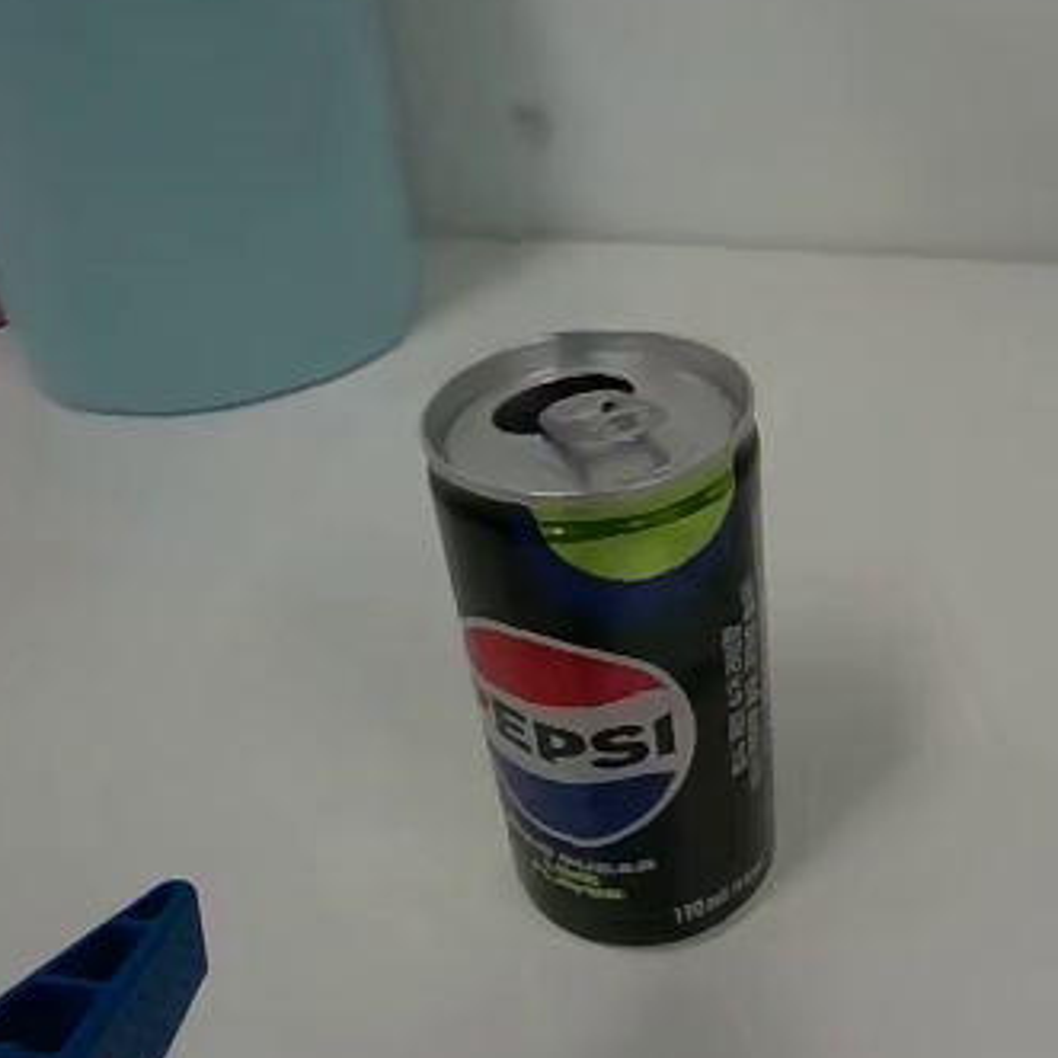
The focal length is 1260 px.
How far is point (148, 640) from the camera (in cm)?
32.6
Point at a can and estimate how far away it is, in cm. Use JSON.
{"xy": [602, 637], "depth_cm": 19.2}
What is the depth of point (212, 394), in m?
0.425
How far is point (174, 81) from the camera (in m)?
0.372
